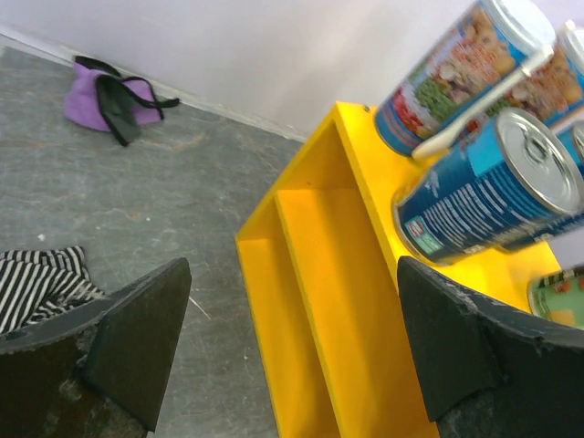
Based on this photo, does the end effector appear right of the blue-labelled tin seen at x=502, y=184?
Answer: No.
In which direction, left or right, would the white spoon seen at x=439, y=141 need to slide to be horizontally centred in this wrist-camera image?
Answer: Left.
Moving forward 82 millimeters, would the gripper's fingertips stop short of the white spoon seen at x=439, y=141?
Answer: Yes.
